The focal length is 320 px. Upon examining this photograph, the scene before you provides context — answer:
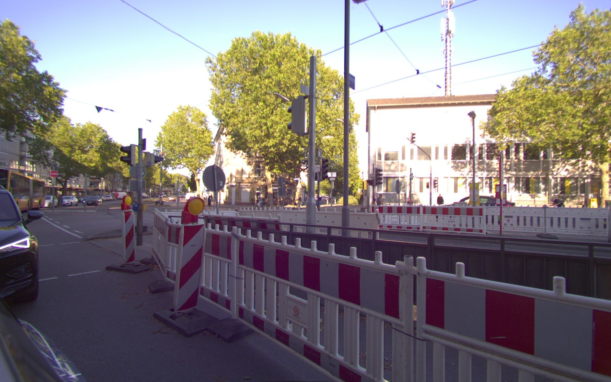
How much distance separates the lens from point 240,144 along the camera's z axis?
3563cm

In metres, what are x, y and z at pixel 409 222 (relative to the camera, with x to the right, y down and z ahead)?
(4.64, 1.34, 13.56)

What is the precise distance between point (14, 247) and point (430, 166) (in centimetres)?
3813

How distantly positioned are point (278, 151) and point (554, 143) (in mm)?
28360

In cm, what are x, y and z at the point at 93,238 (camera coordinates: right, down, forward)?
(-673, 154, 1032)

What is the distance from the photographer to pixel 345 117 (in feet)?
15.2

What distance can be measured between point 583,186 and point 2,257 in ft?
151

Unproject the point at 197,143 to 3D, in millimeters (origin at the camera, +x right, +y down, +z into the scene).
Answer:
(-18666, -8113, 57361)

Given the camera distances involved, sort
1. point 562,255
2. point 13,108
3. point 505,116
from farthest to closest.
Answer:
point 13,108
point 505,116
point 562,255

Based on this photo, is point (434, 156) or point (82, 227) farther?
point (434, 156)

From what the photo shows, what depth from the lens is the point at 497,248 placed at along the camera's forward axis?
30.6 feet

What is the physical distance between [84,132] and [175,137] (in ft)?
74.9

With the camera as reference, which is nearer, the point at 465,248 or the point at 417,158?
the point at 465,248

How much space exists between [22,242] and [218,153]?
7338cm

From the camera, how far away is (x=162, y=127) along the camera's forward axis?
201 feet

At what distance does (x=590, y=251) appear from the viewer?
867cm

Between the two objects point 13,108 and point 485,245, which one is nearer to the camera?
point 485,245

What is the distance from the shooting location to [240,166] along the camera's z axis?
177ft

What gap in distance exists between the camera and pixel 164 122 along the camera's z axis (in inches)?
2611

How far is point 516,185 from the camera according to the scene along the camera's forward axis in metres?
35.8

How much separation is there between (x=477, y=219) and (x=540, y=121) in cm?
1845

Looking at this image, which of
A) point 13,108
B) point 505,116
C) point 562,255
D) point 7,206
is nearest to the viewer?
point 7,206

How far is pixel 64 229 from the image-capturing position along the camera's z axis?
1390 cm
